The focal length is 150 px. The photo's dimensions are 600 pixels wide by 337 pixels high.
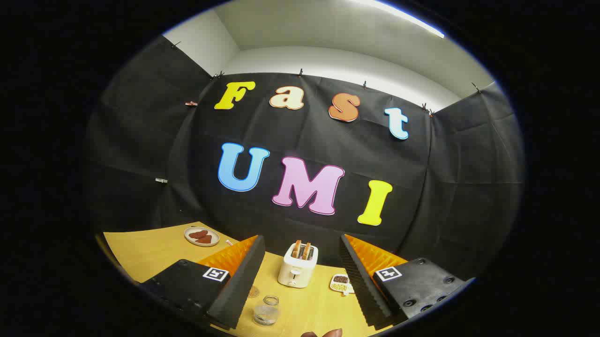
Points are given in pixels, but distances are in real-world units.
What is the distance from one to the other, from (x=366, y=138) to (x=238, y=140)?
76.2 cm

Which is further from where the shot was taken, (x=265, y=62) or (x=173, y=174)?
(x=265, y=62)

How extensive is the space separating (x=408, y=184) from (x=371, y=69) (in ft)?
3.576

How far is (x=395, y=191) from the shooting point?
765mm

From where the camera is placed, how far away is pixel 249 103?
2.958ft

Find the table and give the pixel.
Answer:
[141, 251]

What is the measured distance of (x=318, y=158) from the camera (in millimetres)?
812

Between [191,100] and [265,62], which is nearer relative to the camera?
[191,100]

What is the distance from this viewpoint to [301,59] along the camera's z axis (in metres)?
0.965

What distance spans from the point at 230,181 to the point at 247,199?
0.519ft

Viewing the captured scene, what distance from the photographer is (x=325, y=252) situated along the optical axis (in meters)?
0.749

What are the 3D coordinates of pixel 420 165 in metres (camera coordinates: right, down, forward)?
(0.736, -0.066, 0.771)

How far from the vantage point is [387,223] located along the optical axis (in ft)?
2.452

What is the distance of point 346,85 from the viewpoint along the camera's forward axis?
2.855 feet

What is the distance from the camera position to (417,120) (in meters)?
0.805

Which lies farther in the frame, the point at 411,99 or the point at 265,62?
the point at 265,62

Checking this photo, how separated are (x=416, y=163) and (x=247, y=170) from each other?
1025 millimetres

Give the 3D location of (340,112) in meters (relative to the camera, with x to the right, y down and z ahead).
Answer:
(0.216, -0.431, 0.846)
